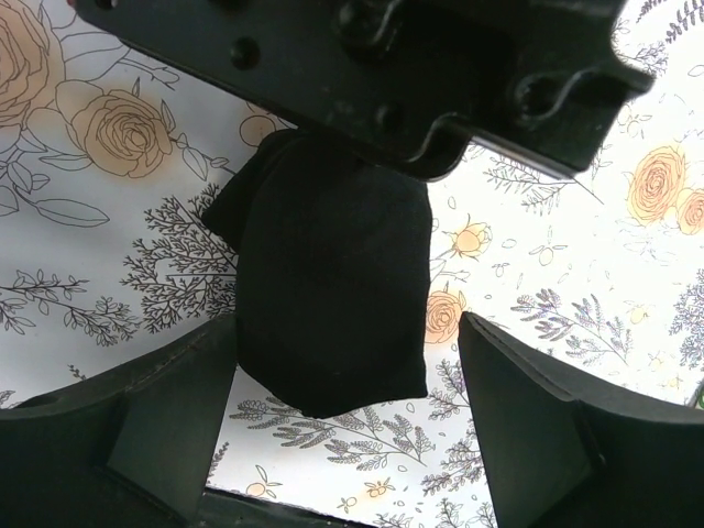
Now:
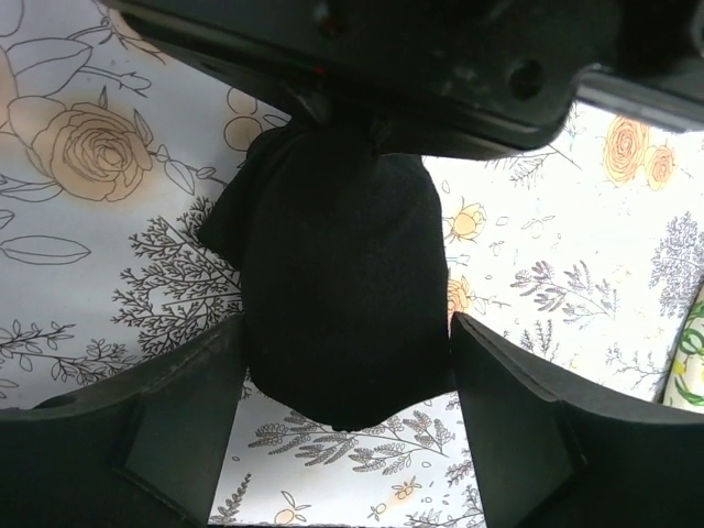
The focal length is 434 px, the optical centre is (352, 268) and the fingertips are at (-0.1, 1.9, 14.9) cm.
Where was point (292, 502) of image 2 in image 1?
[264, 477]
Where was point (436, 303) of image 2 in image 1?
[413, 310]
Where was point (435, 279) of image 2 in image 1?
[411, 288]
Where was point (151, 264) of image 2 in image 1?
[160, 238]
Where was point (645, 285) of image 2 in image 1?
[664, 330]
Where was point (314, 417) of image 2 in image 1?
[290, 404]
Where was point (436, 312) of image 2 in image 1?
[410, 318]
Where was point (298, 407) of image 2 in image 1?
[278, 393]
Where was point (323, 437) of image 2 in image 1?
[302, 422]
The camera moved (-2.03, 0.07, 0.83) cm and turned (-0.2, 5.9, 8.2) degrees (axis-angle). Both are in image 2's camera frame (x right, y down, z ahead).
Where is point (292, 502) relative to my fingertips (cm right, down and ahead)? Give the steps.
Same point in image 1: (264, 477)
Lens distortion: small
With the camera's turn undone = (264, 477) rotated by (0.2, -5.9, -8.2) degrees = (248, 494)
Shift in x = 248 − 292 = -44 px
Pixels from centre = 248 − 352 = -104 px
Depth = (focal length × move right − pixels from centre × move ahead) / shift = (434 × (-2.03) − (-104) × 0.83) / (-44) = (-881.02 − (-86.32)) / (-44) = -794.7 / (-44) = 18.1 cm
Right of the camera = (x − centre x) × depth / focal length = (292 − 352) × 18.1 / 434 = -2.5 cm
Down from the camera = (y − centre y) × depth / focal length = (502 − 268) × 18.1 / 434 = 9.8 cm
Offset = (right, down, depth) − fingertips = (-2.5, 9.8, 18.1) − (-0.1, 1.9, 14.9) = (-2.4, 7.9, 3.2) cm
Would the fingertips close on that exact spot? no
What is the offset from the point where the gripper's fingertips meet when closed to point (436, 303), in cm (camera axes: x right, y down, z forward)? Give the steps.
Same point in image 1: (413, 310)
Lens distortion: small
With the camera's turn undone = (413, 310) rotated by (0.2, -5.9, -8.2) degrees = (373, 302)
Shift in x = 373 − 436 = -63 px
Pixels from centre = 373 − 352 = 21 px
Depth = (focal length × move right − pixels from centre × move ahead) / shift = (434 × (-2.03) − 21 × 0.83) / (-63) = (-881.02 − 17.43) / (-63) = -898.45 / (-63) = 14.3 cm
Right of the camera = (x − centre x) × depth / focal length = (436 − 352) × 14.3 / 434 = 2.8 cm
Down from the camera = (y − centre y) × depth / focal length = (303 − 268) × 14.3 / 434 = 1.2 cm
Offset = (right, down, depth) − fingertips = (2.8, 1.2, 14.3) − (-0.1, 1.9, 14.9) = (2.9, -0.7, -0.6) cm
Would the fingertips close on that exact spot? maybe
